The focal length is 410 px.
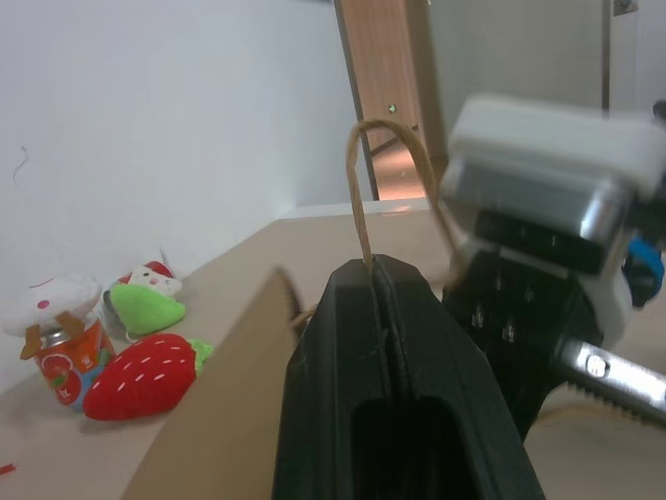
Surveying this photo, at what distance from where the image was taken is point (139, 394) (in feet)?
1.21

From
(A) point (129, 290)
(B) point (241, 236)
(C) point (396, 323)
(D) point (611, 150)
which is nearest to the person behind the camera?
(C) point (396, 323)

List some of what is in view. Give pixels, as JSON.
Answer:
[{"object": "bag", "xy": [224, 416]}]

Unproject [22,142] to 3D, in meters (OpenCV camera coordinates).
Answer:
(-0.416, -0.143, 0.543)

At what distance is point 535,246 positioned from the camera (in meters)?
0.11

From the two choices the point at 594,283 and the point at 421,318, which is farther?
the point at 594,283

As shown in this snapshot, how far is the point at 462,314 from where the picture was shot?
125mm

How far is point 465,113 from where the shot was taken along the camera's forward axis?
116mm

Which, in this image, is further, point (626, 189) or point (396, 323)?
point (626, 189)

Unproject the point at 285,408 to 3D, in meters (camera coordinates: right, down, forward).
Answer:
(-0.007, 0.024, 0.062)

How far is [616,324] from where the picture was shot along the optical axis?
0.468ft

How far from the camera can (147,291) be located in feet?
1.80

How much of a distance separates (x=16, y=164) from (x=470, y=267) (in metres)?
0.63

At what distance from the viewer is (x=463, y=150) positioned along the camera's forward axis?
0.383 ft

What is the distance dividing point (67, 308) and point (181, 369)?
0.420ft

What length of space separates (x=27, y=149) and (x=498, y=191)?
64.3 centimetres

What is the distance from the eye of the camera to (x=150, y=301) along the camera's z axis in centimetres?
54.4

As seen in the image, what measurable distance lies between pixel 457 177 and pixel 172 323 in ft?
1.69
